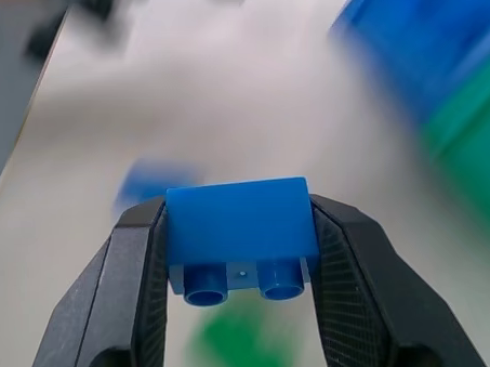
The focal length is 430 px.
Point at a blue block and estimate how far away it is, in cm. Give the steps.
Location: (239, 232)
Edges: (236, 183), (245, 288)
Apparent span = √((245 − 236)² + (288 − 183)²) = 105 px
Physical span ≈ 2.4 cm
Distance = focal length × physical span ÷ apparent span = 430 × 2.4 ÷ 105 = 9.8 cm
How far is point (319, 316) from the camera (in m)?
0.089
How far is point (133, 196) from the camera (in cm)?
20.4
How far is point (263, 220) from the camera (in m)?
0.091
